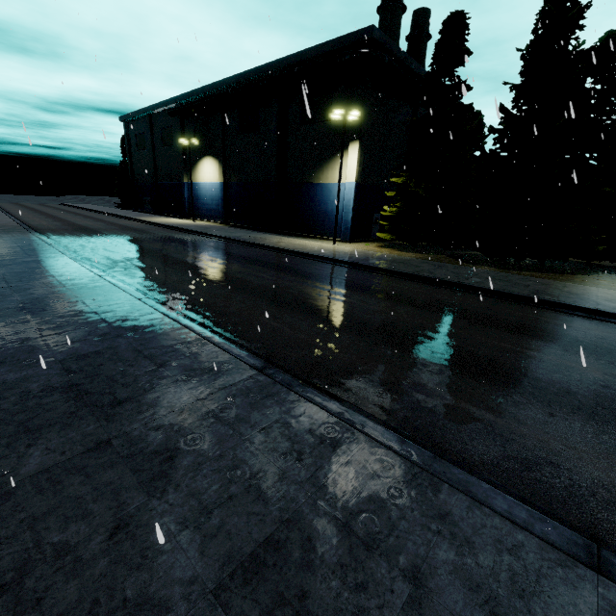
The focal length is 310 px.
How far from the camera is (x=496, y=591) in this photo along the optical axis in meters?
2.64

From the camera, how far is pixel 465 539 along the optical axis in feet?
10.0

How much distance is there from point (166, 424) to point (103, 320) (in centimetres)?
485

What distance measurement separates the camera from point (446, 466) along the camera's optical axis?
12.7 feet

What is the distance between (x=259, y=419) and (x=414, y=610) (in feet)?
8.95

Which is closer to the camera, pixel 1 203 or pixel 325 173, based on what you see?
pixel 325 173

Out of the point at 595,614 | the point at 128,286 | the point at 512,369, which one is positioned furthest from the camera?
the point at 128,286

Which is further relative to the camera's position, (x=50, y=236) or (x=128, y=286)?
(x=50, y=236)

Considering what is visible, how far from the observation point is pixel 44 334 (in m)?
6.81

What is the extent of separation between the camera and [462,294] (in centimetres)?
1337

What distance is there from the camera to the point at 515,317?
10.7 meters

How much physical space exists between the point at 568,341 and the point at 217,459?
33.0 feet

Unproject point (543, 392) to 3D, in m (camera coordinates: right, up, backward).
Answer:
(4.74, -1.70, -6.21)

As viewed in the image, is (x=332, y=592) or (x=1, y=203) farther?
(x=1, y=203)

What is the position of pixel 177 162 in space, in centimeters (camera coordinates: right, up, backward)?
(-1969, 2201, -4650)

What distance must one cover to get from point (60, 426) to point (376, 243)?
27.7 metres

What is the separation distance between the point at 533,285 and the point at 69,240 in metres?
28.2

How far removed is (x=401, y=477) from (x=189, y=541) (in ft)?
7.85

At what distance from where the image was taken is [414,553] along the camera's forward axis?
2895 mm

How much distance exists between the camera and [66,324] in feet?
24.1

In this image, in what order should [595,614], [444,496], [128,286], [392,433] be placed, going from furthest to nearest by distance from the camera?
[128,286] > [392,433] > [444,496] > [595,614]

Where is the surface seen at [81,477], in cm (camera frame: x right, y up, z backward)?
(-255, -191, -346)

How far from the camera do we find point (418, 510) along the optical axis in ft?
10.9
